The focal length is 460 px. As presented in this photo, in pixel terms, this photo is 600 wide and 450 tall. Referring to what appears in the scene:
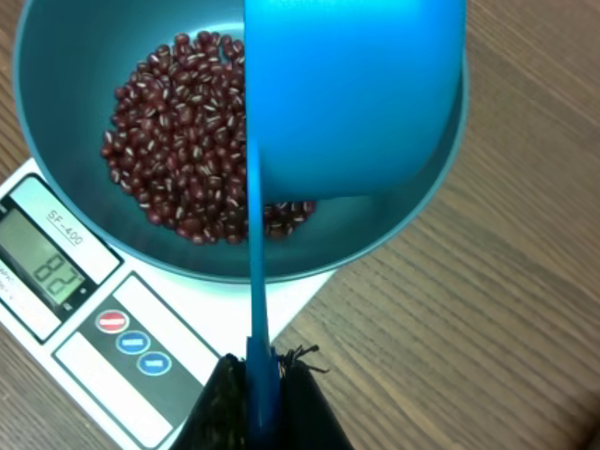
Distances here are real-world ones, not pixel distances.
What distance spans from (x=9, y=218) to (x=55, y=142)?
8.3 cm

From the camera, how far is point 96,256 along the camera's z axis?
22.0cm

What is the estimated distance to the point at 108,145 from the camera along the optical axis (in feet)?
0.651

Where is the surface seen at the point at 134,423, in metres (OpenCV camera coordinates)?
(-0.078, 0.093, 0.211)

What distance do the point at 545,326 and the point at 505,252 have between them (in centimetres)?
4.8

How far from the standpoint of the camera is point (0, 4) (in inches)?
10.27

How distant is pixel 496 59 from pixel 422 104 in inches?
9.56

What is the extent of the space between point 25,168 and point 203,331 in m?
0.123

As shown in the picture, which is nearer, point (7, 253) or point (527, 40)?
point (7, 253)

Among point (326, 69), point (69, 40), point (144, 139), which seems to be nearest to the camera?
point (326, 69)

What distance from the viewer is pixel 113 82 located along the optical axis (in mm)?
210

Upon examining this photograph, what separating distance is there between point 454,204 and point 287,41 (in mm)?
209

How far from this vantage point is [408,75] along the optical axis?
10.1 centimetres

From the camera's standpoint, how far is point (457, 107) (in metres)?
0.174

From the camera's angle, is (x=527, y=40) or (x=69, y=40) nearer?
(x=69, y=40)

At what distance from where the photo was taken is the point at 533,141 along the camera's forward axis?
0.298m

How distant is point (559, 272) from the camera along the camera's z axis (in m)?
0.281

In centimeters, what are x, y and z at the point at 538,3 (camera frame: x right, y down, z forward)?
(16.8, -15.6, 32.5)

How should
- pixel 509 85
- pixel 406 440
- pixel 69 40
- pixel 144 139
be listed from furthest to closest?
pixel 509 85, pixel 406 440, pixel 144 139, pixel 69 40

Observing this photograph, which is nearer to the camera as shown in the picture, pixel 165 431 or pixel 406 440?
pixel 165 431

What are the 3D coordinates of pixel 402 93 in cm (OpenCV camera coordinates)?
(2.3, -2.9, 10.3)

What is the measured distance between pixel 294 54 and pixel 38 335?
19.2cm

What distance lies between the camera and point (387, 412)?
24.6cm
